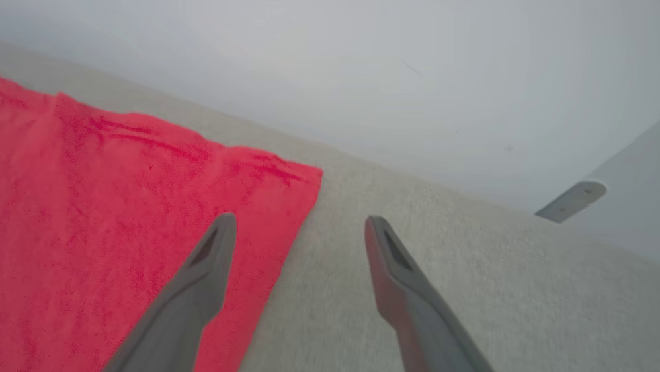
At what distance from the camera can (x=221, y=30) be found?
1.177ft

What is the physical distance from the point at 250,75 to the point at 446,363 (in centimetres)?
39.9

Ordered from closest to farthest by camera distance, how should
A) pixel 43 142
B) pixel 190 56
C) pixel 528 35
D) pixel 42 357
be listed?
1. pixel 42 357
2. pixel 43 142
3. pixel 528 35
4. pixel 190 56

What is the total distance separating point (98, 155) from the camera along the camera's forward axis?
246mm

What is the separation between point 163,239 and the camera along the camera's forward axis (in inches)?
8.72

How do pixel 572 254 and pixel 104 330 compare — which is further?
pixel 572 254

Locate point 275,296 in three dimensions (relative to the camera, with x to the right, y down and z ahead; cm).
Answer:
(-3.5, 7.1, 21.2)

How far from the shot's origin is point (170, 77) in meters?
0.431

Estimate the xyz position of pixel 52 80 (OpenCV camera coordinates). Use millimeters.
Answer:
(-264, -100, 276)

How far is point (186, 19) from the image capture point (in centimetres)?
35.6

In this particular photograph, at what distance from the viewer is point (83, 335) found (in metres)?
0.175

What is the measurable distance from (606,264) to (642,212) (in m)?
0.261

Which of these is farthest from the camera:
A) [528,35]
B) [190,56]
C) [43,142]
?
[190,56]

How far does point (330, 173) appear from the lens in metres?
0.283

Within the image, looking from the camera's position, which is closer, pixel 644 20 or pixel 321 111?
pixel 644 20

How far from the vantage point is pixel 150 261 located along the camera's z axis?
211mm

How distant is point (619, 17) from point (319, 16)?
0.849 feet

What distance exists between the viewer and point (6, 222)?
0.197 m

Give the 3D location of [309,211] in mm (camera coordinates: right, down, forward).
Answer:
(-16, 20, 255)

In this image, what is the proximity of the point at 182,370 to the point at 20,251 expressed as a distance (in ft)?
0.683

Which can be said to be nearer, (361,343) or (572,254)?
(361,343)

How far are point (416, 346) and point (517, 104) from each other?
366mm

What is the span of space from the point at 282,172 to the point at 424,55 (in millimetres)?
197
